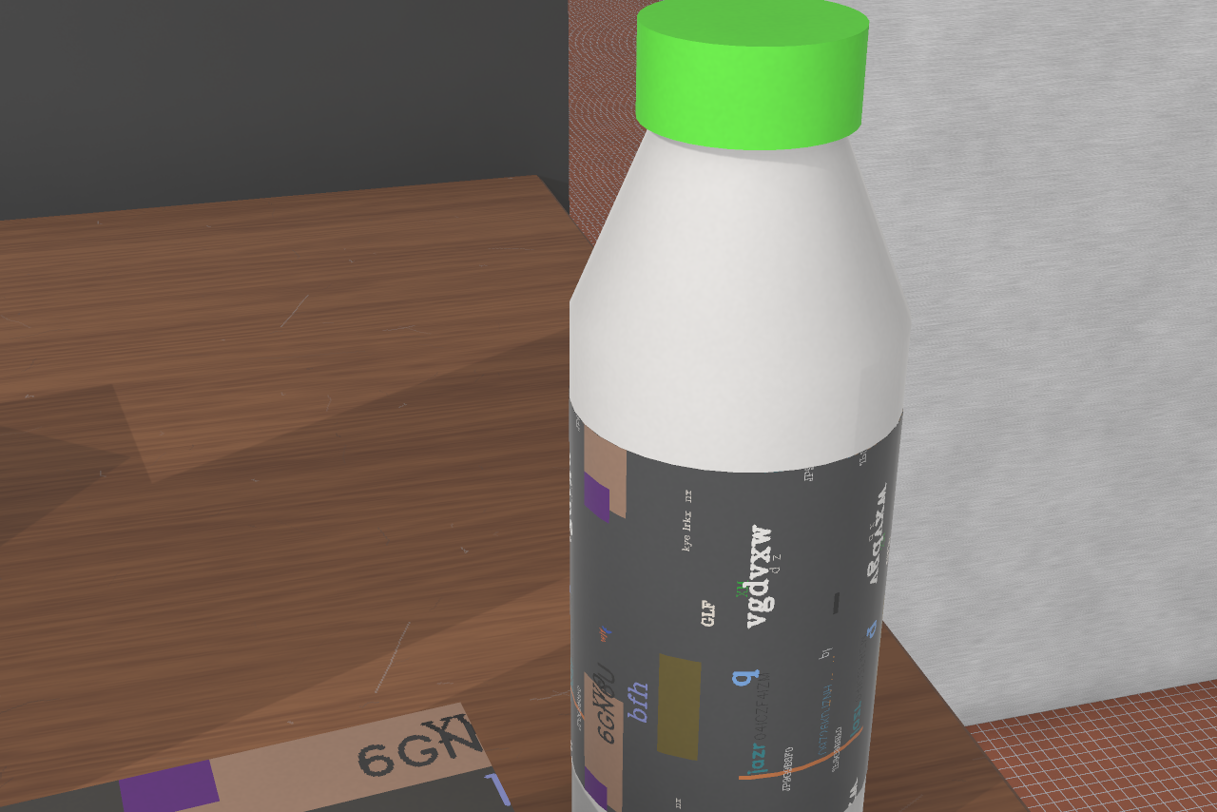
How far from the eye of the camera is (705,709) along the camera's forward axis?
0.227 meters

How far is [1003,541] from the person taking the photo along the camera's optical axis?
138.8 cm

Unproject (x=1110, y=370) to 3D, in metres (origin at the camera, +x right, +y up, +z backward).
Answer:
(0.422, 0.030, -1.338)

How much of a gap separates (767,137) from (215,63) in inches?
14.18

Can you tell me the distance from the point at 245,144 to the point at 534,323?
14.5 centimetres

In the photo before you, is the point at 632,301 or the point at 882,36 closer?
the point at 632,301

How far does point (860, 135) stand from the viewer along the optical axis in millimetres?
1176

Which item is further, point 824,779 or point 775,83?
point 824,779

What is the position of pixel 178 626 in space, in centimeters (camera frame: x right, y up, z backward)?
(-8.5, -4.4, -31.5)

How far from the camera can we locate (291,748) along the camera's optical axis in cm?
23.1

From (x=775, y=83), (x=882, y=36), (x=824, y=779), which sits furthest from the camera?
(x=882, y=36)

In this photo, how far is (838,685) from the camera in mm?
231

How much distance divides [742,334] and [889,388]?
25mm

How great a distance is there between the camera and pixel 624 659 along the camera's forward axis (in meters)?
0.230

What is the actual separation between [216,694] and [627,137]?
286.7cm

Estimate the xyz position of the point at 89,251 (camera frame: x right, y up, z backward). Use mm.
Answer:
(-161, 48, -496)

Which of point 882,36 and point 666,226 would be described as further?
point 882,36

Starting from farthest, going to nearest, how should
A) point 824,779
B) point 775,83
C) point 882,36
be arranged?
point 882,36 > point 824,779 > point 775,83

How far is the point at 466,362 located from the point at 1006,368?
954mm

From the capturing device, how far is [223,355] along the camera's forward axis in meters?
0.429

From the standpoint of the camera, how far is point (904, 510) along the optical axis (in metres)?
1.342

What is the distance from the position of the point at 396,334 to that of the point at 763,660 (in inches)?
9.43

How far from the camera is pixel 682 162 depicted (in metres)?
0.204
